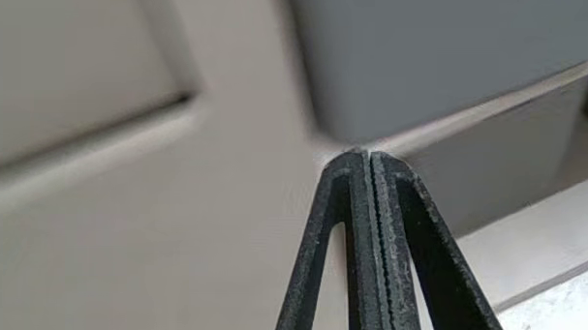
### what's the real distance the point at (262, 56) to the point at (530, 83)
Answer in inches. No need to be exact.
9

### Say the depth of the point at (505, 194). Answer in inches. No need to be exact.
32

### Next, the distance between the point at (533, 13) and the point at (572, 62). Answer in inches. No need to be exact.
3

